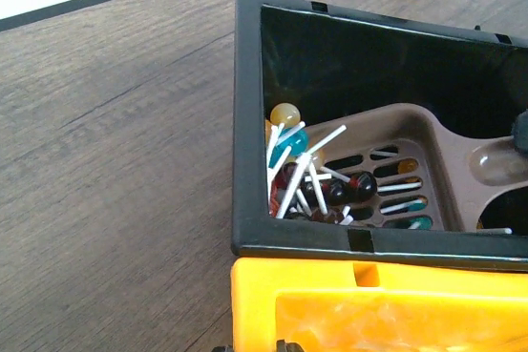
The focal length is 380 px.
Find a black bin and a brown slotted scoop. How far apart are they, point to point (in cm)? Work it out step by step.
Black bin: at (334, 61), depth ≈ 17.0 cm
Brown slotted scoop: at (462, 173), depth ≈ 15.6 cm
Difference across the image ≈ 7.4 cm
Depth difference = 17.0 − 15.6 = 1.4 cm
Total distance = √(difference across the image² + depth difference²) = √(7.4² + 1.4²) = 7.5 cm
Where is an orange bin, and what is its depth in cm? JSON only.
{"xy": [475, 330], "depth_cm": 12.6}
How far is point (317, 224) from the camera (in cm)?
10.0
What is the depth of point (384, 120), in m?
0.177
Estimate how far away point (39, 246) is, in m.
0.167
